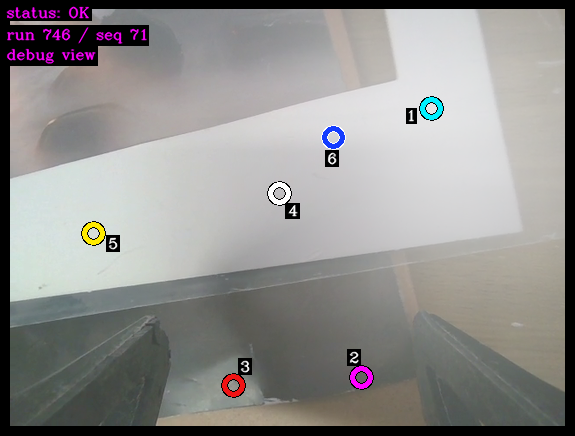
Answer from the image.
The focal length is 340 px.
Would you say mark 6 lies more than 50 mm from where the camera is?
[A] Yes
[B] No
A
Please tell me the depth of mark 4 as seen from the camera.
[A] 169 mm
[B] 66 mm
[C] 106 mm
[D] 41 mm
C
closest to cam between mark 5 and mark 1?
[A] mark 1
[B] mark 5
A
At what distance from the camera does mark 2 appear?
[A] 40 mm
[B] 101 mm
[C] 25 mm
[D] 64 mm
B
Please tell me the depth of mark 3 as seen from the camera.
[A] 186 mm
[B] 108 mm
B
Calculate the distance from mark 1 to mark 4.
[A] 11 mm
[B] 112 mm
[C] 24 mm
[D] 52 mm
D
